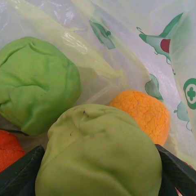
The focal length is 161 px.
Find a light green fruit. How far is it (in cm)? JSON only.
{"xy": [100, 155], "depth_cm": 6.8}
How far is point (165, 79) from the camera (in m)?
0.24
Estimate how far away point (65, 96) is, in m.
0.12
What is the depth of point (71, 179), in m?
0.06
